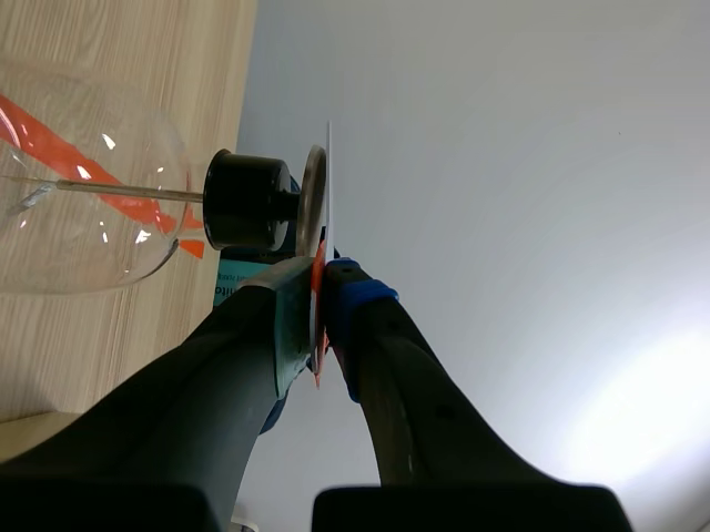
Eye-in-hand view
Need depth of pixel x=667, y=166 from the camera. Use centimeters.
I'd estimate 95 cm.
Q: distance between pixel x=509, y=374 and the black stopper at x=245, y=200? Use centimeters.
approx 130 cm
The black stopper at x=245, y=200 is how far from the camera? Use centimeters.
16 cm or so.
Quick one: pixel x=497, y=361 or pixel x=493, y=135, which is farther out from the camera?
Pixel x=497, y=361 is further away.
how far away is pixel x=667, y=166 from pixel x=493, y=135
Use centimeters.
About 40 cm.
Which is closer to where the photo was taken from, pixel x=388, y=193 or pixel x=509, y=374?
Pixel x=388, y=193 sits closer.
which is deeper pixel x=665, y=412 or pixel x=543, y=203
Pixel x=665, y=412, it's more distant.
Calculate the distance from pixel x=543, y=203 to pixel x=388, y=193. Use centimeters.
It comes to 36 cm.
